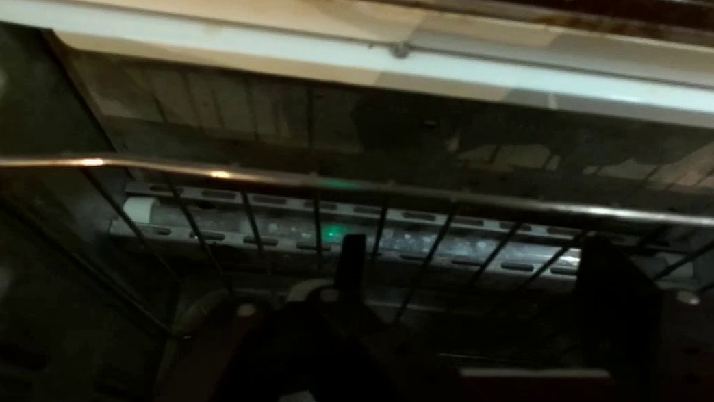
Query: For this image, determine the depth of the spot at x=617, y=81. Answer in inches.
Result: The z-distance from the camera to the spot at x=617, y=81 is 6.5 inches.
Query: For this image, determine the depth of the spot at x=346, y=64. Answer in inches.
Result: The z-distance from the camera to the spot at x=346, y=64 is 6.5 inches.
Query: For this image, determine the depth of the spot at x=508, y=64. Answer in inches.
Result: The z-distance from the camera to the spot at x=508, y=64 is 6.5 inches.
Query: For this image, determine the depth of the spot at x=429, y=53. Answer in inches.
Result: The z-distance from the camera to the spot at x=429, y=53 is 6.5 inches.
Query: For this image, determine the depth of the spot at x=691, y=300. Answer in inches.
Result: The z-distance from the camera to the spot at x=691, y=300 is 4.6 inches.
